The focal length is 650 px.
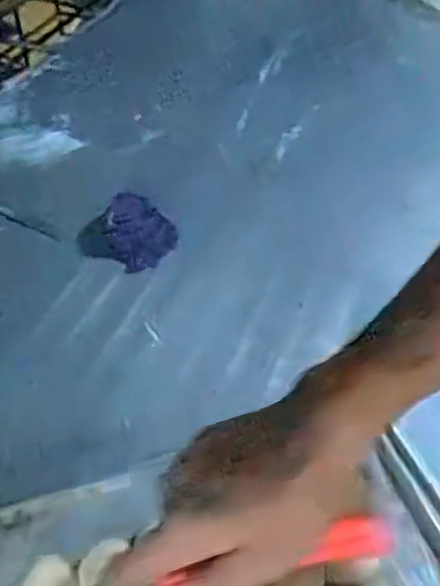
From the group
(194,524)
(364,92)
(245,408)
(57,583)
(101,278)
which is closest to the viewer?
(194,524)

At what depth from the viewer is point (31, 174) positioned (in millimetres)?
779

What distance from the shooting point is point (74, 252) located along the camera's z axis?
676 millimetres

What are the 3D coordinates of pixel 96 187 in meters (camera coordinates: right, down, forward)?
(-0.156, -0.133, 0.803)

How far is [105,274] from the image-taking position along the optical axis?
66.9 cm

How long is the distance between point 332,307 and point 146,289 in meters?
0.189

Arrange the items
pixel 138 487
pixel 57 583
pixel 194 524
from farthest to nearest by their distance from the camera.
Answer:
pixel 138 487
pixel 57 583
pixel 194 524

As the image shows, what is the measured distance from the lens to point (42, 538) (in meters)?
0.463

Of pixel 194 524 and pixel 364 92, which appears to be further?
pixel 364 92

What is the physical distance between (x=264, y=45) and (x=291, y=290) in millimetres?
573

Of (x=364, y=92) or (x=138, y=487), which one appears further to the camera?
(x=364, y=92)

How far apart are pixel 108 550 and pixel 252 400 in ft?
0.663

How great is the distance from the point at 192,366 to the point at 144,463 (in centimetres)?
13.6

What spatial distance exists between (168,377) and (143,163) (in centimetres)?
31.8

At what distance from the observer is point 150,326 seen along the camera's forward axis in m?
0.644

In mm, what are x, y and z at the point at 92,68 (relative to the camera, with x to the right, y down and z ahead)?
(-195, -344, 962)

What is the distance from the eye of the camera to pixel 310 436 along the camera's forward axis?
1.124ft

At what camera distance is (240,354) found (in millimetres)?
620

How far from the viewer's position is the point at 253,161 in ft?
2.623

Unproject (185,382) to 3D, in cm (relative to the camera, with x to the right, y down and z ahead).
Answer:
(-3.3, 8.3, 61.5)

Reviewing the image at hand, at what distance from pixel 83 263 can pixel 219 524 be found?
0.390 m

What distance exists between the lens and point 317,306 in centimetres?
64.3

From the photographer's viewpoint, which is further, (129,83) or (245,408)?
(129,83)
